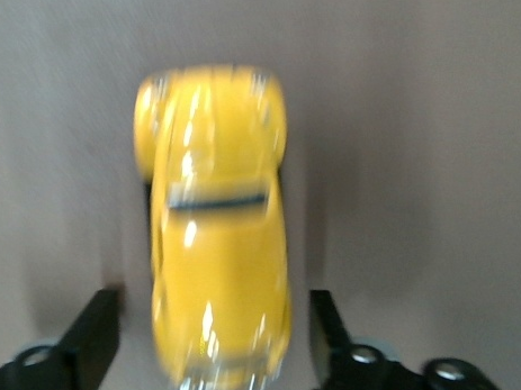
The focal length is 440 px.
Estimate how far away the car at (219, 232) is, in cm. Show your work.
True size ≈ 4.1 cm
Opposite edges: (151, 235), (285, 231)
Apparent size = sqrt((285 - 151)^2 + (235 - 231)^2) = 134 px
Distance = focal length * true size / apparent size = 440 * 4.1 / 134 = 13.5 cm
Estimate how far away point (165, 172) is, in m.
0.13
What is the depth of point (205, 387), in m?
0.13
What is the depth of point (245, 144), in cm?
12.7
